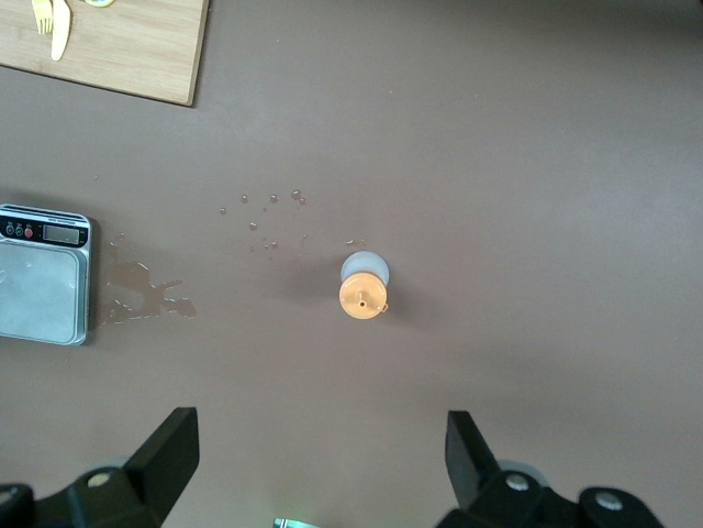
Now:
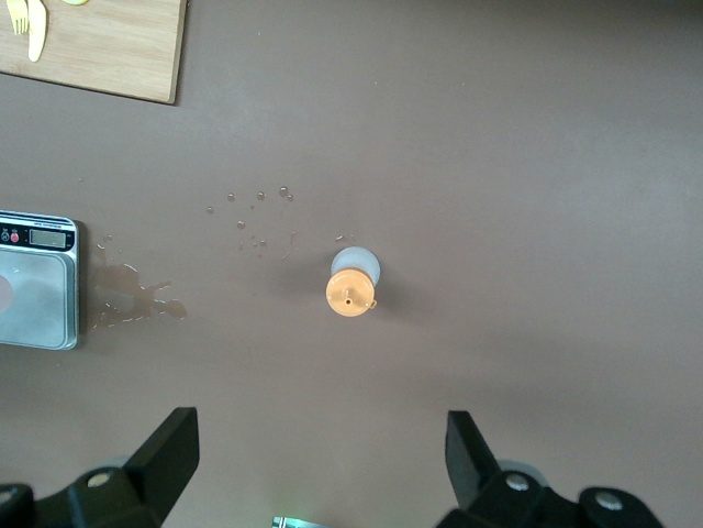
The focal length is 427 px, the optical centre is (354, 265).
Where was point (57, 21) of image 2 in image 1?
[81, 22]
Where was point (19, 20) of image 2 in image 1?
[43, 20]
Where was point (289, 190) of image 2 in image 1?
[302, 194]
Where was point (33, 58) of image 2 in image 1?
[55, 58]
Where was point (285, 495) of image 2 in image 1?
[287, 497]
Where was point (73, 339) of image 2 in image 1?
[82, 335]
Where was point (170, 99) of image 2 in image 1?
[188, 101]
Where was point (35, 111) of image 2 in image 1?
[54, 109]
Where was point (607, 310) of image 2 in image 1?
[611, 321]
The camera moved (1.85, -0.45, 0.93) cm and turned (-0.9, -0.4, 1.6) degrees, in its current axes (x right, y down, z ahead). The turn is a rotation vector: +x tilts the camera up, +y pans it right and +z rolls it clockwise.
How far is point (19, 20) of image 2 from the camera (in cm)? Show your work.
In image 1: (43, 20)
Lens distortion: small
Without the rotation = (43, 20) rotated by (0.9, 0.4, -1.6) degrees = (38, 21)
Shift in x = 38 − 19 = 19 px
Pixels from centre = 38 − 354 = -316 px
Depth = (focal length × move right − pixels from centre × move ahead) ÷ shift = (427 × 1.85 − (-316) × 0.93) ÷ 19 = (789.95 − (-293.88)) ÷ 19 = 1083.83 ÷ 19 = 57.0 cm
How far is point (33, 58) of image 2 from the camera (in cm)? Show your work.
In image 1: (55, 58)
Lens distortion: small
Without the rotation = (55, 58) rotated by (0.9, 0.4, -1.6) degrees = (51, 59)
Shift in x = 51 − 33 = 18 px
Pixels from centre = 51 − 354 = -303 px
Depth = (focal length × move right − pixels from centre × move ahead) ÷ shift = (427 × 1.85 − (-303) × 0.93) ÷ 18 = (789.95 − (-281.79)) ÷ 18 = 1071.74 ÷ 18 = 59.5 cm
